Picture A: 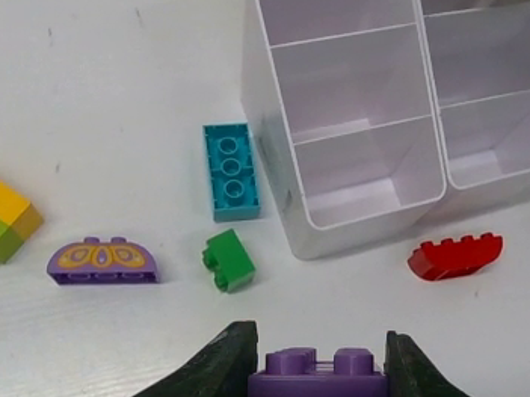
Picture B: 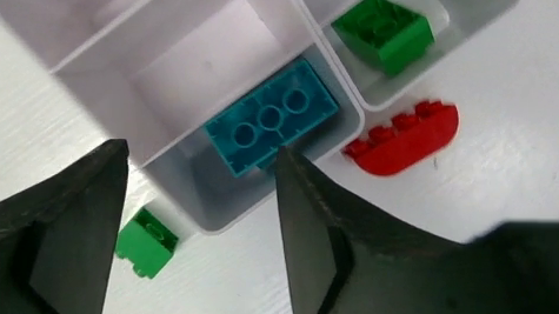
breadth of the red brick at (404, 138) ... 3.1 cm
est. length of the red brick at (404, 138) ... 6.3 cm
